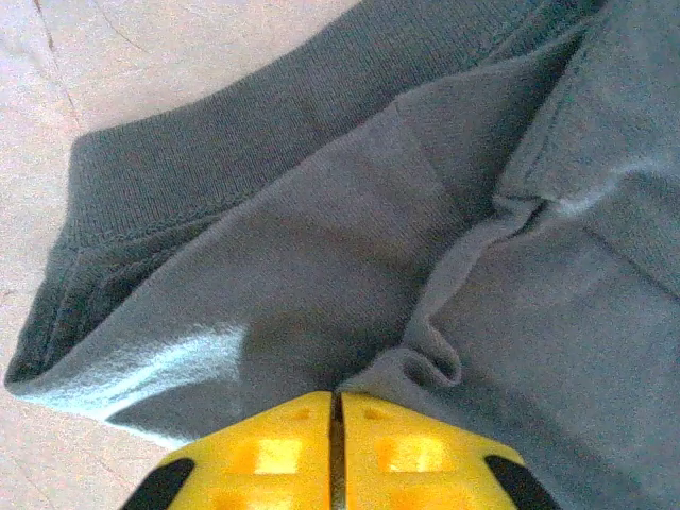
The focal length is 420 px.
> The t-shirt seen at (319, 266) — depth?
Roughly 9.8 centimeters.
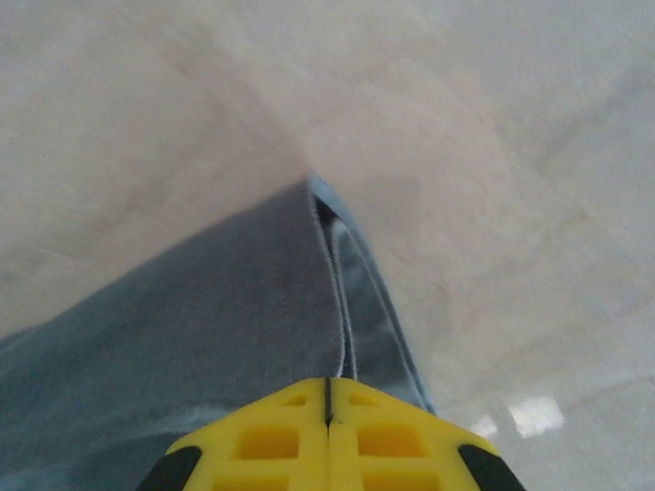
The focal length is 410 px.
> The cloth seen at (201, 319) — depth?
Roughly 15.6 centimeters.
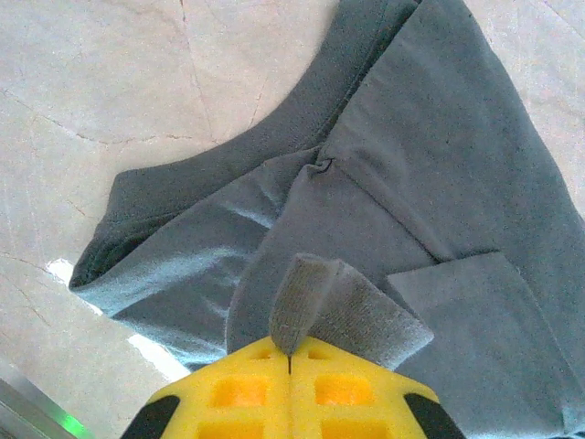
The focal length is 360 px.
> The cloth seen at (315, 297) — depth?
Roughly 8.9 centimeters.
